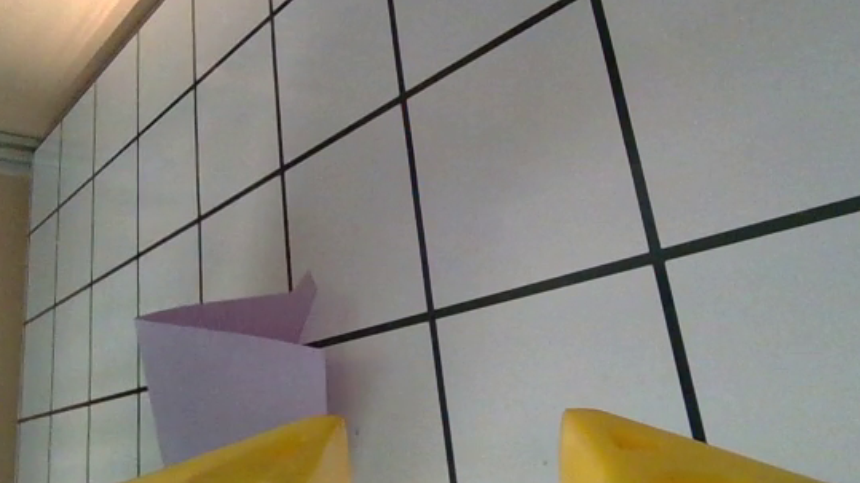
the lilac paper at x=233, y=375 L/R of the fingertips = Left.
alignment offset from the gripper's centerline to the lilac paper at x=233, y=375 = 3.8 in to the left / 4.9 in down.
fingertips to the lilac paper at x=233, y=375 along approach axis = 6.2 in.
